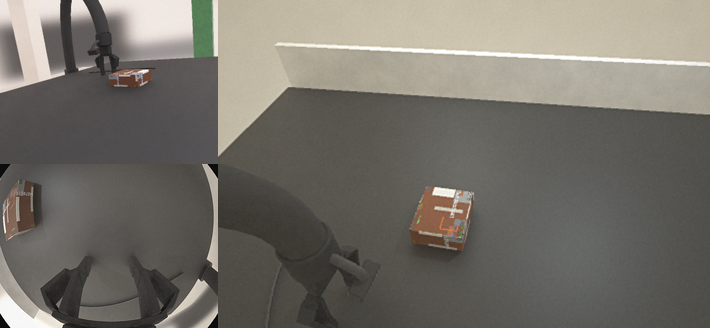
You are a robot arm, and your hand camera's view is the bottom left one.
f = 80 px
The spot at pixel x=109, y=281 or the spot at pixel x=67, y=282, farther from camera?
spot at pixel x=109, y=281
Need the farther of the spot at pixel x=38, y=242 and the spot at pixel x=38, y=285 from the camera.
spot at pixel x=38, y=285
Depth-wise, which is further back, the spot at pixel x=95, y=316 or the spot at pixel x=22, y=241?
spot at pixel x=95, y=316
How far do you reckon the spot at pixel x=193, y=236 is from the spot at pixel x=95, y=316, in centimetres? Roughly is fine. Digits only.
40
What depth would a depth sensor at the camera report for the spot at pixel x=193, y=236, in centimetres? Roughly is fine. Digits only.
10
Estimate the real-world distance between the spot at pixel x=38, y=285 and the spot at pixel x=38, y=242. Answer in centimetres. Roughly is fine. Digits only.
19
what's the real distance the spot at pixel x=109, y=281 to the spot at pixel x=67, y=282
Answer in centimetres. Roughly is fine. Digits only.
8
